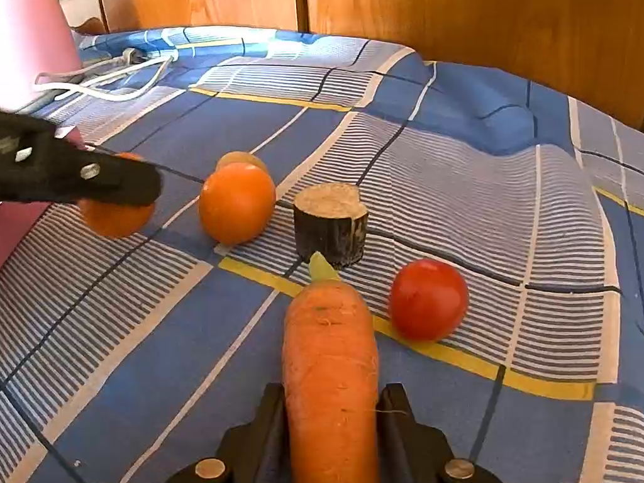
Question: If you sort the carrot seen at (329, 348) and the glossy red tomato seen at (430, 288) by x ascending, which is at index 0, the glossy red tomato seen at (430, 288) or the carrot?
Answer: The carrot

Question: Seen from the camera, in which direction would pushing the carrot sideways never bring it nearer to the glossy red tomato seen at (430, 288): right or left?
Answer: Left

